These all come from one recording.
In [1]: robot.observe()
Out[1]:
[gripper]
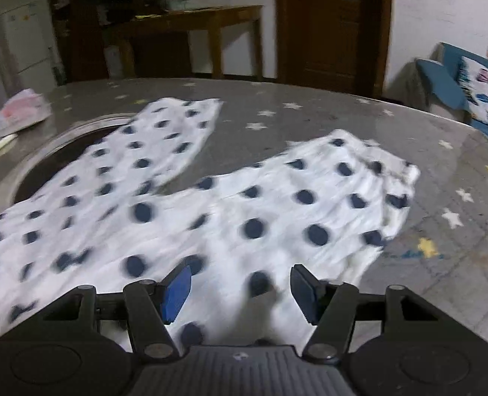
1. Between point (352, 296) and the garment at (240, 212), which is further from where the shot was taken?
the garment at (240, 212)
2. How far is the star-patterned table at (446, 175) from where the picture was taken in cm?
26 centimeters
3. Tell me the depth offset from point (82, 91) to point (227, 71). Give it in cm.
168 centimeters
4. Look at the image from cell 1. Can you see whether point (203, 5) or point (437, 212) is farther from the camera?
point (203, 5)
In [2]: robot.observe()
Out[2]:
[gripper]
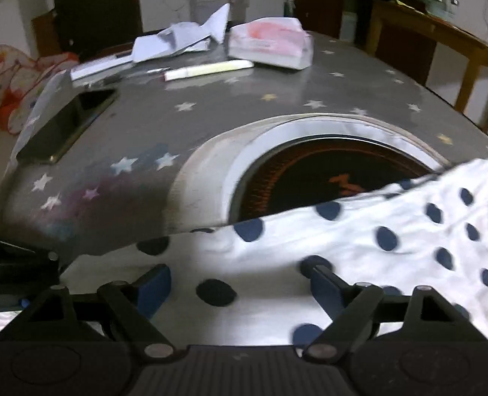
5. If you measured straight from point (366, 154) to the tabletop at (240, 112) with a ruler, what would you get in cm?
15 centimeters
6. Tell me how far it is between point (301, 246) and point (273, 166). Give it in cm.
9 centimeters
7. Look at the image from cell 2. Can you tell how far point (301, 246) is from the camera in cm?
17 centimeters
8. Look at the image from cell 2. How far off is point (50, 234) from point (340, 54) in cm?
58 centimeters
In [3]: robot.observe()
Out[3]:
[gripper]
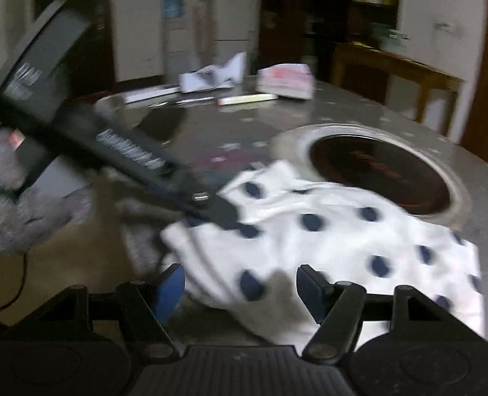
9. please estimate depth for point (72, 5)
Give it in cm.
230 centimeters
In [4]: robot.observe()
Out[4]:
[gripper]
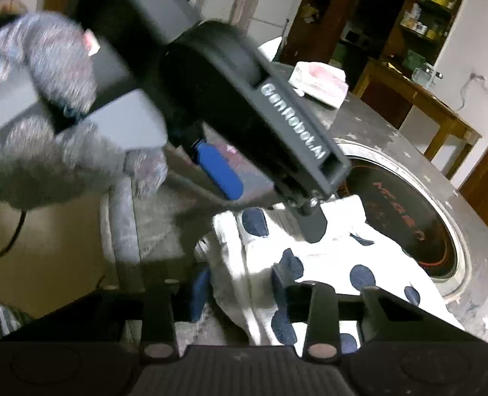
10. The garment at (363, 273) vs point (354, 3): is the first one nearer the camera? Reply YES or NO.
YES
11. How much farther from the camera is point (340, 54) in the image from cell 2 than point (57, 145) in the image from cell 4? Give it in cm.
40 centimeters
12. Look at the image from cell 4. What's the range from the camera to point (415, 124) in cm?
208 centimeters
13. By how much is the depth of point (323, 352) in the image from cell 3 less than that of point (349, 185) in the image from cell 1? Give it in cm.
19 centimeters
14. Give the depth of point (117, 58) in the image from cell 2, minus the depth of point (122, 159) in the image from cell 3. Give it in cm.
33 centimeters
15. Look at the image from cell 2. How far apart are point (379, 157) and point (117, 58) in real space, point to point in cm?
49 centimeters
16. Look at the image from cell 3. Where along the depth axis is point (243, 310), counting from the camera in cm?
16 centimeters
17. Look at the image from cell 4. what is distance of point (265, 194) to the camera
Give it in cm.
26 centimeters
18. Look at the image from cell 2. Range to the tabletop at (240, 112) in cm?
31 centimeters
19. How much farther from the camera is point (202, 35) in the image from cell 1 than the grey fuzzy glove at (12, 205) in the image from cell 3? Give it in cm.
198 centimeters
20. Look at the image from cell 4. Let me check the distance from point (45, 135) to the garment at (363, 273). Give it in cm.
19 centimeters
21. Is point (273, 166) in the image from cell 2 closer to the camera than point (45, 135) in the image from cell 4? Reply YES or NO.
NO
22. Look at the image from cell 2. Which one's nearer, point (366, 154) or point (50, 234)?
point (50, 234)
